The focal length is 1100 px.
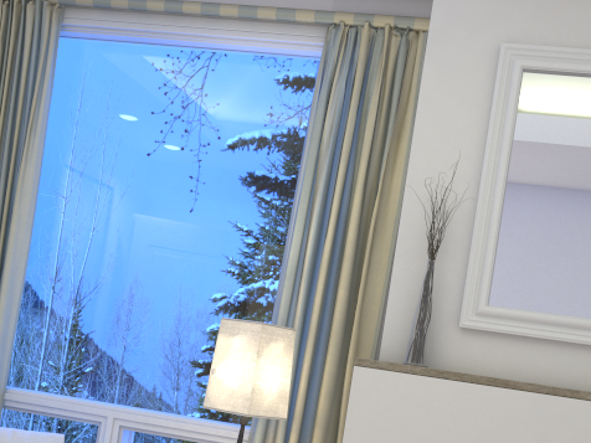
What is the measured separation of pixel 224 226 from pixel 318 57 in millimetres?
746

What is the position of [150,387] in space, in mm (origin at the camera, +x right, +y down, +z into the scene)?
(-569, 653, 4280)

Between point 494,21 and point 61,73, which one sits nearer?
point 494,21

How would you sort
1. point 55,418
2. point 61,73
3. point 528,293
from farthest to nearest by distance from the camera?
point 61,73, point 55,418, point 528,293

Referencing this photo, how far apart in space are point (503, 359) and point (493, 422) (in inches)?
9.0

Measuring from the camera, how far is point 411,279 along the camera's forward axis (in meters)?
3.64

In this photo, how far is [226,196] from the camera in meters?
4.34

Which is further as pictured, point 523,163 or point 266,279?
point 266,279

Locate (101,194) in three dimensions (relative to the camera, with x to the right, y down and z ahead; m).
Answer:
(-0.78, -0.11, 4.46)

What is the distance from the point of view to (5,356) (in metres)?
4.34

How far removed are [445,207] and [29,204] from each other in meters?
1.72

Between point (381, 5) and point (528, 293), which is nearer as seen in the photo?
point (528, 293)

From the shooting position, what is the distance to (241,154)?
14.3 ft

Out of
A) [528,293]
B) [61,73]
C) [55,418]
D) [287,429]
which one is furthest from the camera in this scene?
[61,73]

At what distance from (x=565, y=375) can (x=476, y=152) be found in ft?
2.58

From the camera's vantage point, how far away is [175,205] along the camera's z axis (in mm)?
4380

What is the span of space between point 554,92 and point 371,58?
0.79 m

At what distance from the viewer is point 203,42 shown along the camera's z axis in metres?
4.42

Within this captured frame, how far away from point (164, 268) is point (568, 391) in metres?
1.71

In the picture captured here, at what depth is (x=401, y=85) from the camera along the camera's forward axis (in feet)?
13.4

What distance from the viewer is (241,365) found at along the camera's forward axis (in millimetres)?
3677

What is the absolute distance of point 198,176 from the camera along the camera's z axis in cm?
438

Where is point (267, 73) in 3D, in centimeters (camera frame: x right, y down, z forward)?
(-11, -57, 438)
